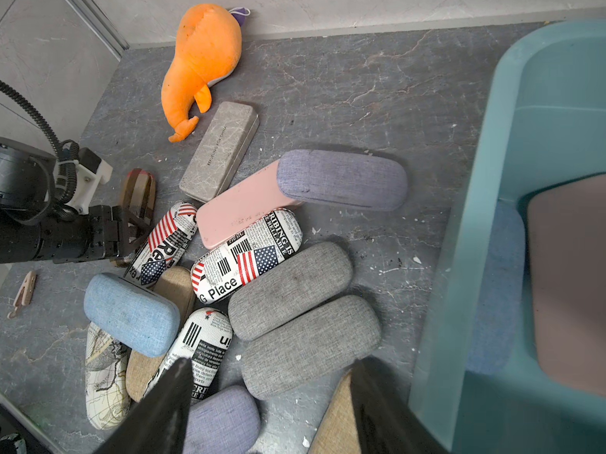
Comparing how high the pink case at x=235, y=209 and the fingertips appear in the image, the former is higher.
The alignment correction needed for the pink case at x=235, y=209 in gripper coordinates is 6 centimetres left and 6 centimetres down.
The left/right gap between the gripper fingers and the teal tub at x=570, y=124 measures 22 centimetres right.
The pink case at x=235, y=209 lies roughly 29 centimetres from the fingertips.
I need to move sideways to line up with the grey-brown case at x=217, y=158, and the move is 9 centimetres left.
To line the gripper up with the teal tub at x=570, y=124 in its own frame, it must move 6 centimetres up.
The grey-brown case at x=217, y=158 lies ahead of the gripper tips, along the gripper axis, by 34 centimetres.
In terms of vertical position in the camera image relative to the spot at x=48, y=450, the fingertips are further up.
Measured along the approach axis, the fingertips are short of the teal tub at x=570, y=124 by 15 centimetres.
